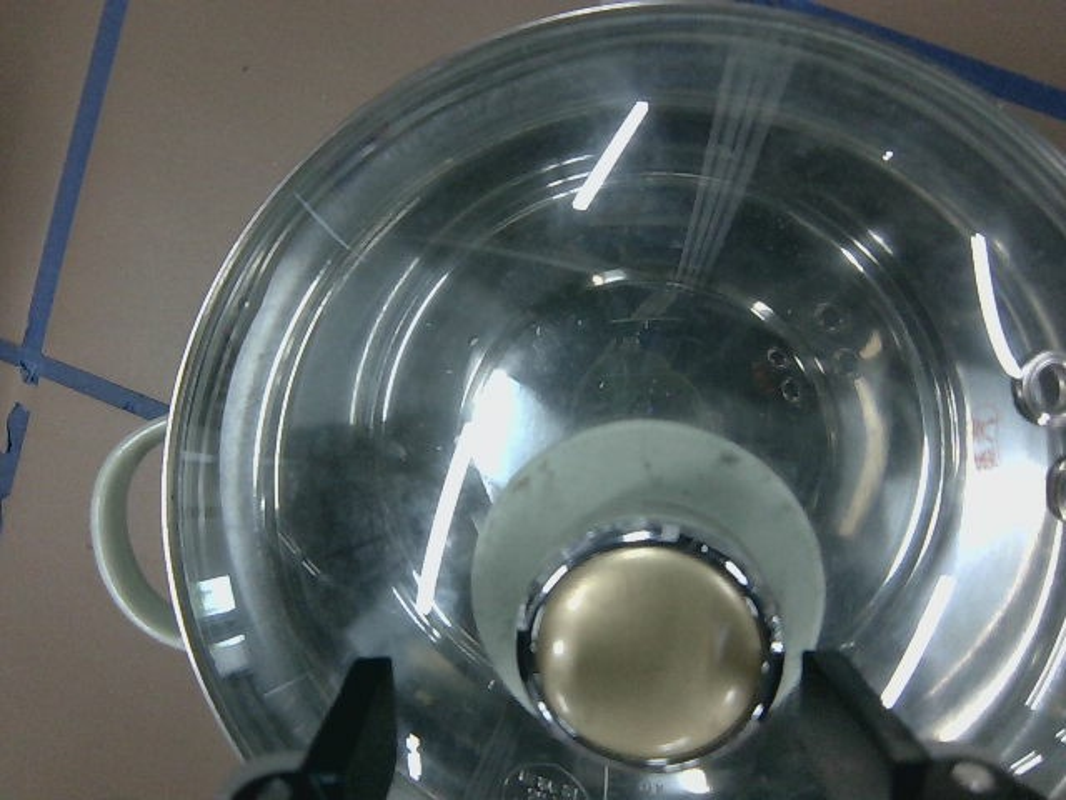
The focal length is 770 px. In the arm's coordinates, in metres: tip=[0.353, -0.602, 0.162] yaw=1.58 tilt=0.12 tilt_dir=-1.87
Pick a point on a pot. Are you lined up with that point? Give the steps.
Pot: at (623, 379)
Going straight down, the gripper lands at: (593, 679)
Gap right in the picture ≈ 0.007 m
Gap up in the picture ≈ 0.059 m
Picture right, in the arm's axes = (cos(yaw), sin(yaw)) = (cos(1.58), sin(1.58)) = (-0.009, 1.000)
Picture up, in the arm's axes = (-sin(yaw), cos(yaw)) = (-1.000, -0.009)
Move = gap right × picture right + gap up × picture up = 0.007 × (-0.009, 1.000) + 0.059 × (-1.000, -0.009) = (-0.059, 0.006) m
Goal = tip + move = (0.353, -0.602) + (-0.059, 0.006) = (0.294, -0.596) m
Length of the move = √((-0.059)² + 0.006²) = 0.059 m
Lined up (within 0.02 m)? 0.059 ≥ 0.02, so no
